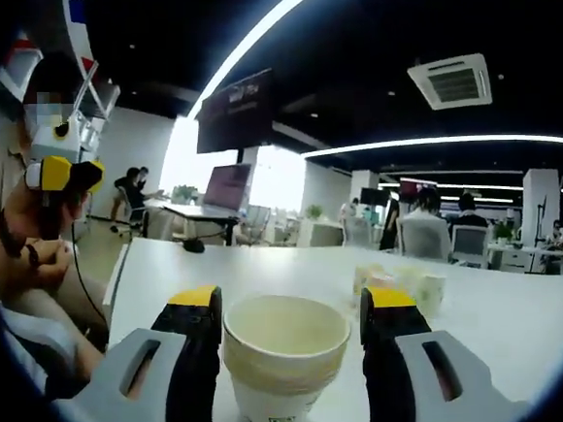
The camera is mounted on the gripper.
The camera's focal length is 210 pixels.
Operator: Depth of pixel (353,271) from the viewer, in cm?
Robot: 65.0 cm
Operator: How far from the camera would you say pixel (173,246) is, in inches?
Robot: 23.6 in
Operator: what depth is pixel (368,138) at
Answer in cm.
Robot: 399.5 cm
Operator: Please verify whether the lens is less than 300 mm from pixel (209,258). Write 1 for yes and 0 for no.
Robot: 0
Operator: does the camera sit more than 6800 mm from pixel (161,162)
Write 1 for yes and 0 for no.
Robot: 0
